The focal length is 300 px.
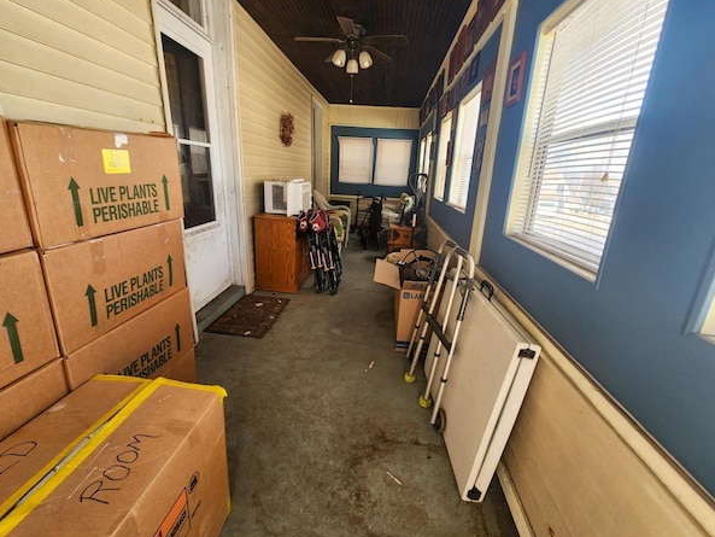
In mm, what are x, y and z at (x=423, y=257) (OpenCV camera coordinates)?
(607, -101, 2719)

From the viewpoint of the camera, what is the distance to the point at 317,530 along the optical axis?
1289mm

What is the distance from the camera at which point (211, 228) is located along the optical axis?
312cm

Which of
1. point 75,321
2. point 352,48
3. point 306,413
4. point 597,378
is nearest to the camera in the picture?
point 597,378

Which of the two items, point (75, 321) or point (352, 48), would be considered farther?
point (352, 48)

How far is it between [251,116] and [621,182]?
11.6 ft

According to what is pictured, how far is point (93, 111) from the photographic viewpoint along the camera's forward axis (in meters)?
1.68

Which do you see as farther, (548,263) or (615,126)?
(548,263)

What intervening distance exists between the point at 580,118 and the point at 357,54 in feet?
10.5

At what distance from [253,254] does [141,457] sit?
298 cm

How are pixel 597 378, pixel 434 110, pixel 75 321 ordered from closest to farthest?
pixel 597 378 → pixel 75 321 → pixel 434 110

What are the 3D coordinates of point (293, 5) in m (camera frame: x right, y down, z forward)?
(-0.62, -2.58, 2.93)

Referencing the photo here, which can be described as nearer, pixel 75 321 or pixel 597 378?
pixel 597 378

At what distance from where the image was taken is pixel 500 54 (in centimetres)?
192

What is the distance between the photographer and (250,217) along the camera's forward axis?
3.56 m

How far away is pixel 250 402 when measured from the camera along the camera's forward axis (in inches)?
77.9

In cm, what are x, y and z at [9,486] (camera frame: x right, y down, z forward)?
(-86, 54, 79)

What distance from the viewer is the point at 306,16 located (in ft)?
10.3

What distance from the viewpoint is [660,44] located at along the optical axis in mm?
800

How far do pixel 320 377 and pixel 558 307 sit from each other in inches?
64.4

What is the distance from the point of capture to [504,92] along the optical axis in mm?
1870

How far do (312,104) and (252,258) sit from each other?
12.9 feet

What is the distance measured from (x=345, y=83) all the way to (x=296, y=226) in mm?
3512
